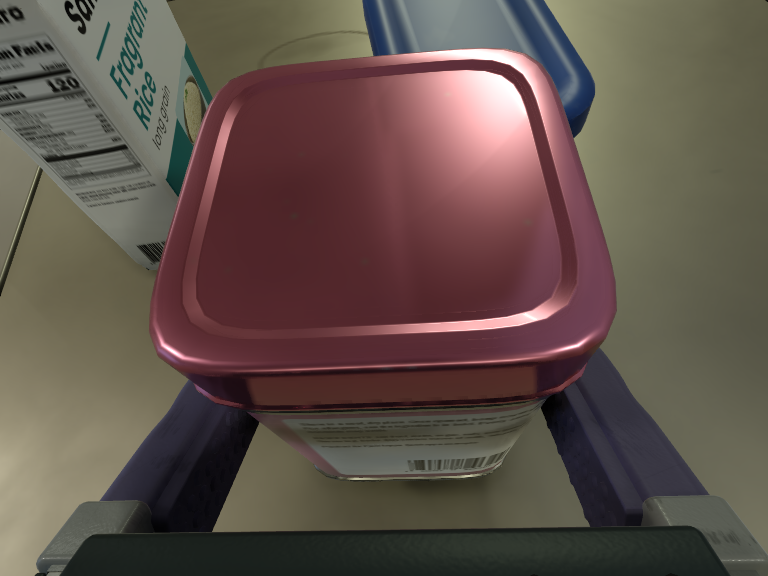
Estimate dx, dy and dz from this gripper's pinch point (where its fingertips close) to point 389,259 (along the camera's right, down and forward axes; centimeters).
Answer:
(-0.5, -0.8, -9.3)

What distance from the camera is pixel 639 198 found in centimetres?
25.7

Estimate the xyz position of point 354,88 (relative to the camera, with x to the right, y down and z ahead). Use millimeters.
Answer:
(-6, -44, 100)

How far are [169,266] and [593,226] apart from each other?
7.2cm

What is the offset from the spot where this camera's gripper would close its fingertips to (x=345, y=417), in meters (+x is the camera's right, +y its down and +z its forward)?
(-0.013, 0.023, -0.076)

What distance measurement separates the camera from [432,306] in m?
0.070

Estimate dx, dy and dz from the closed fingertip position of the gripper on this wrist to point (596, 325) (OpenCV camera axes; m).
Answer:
(0.025, 0.002, -0.103)

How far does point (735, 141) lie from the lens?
27.2cm

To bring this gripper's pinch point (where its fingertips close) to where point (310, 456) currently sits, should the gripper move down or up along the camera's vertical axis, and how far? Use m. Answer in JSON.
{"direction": "down", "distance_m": 0.046}

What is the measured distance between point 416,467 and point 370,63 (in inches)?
4.59

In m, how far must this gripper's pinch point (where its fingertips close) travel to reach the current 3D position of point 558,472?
0.102

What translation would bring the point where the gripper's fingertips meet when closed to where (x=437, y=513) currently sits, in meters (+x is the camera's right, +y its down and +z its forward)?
(0.016, 0.089, 0.018)

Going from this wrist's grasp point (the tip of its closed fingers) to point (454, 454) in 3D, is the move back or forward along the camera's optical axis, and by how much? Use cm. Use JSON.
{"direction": "back", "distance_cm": 4.2}

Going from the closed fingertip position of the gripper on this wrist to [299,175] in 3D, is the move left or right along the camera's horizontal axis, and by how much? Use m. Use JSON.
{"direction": "left", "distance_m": 0.022}

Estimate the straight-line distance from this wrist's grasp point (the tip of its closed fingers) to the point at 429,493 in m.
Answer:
0.086

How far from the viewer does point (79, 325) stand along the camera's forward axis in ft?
0.816

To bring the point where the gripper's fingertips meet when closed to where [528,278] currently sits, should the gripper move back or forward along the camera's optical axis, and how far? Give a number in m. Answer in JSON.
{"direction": "back", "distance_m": 0.097}

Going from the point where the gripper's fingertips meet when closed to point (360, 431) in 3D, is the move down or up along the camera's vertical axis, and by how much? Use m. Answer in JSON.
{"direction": "down", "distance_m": 0.029}

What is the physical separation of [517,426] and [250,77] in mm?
101

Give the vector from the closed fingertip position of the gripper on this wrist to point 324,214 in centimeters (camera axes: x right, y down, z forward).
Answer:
(-1.6, -1.7, -8.6)
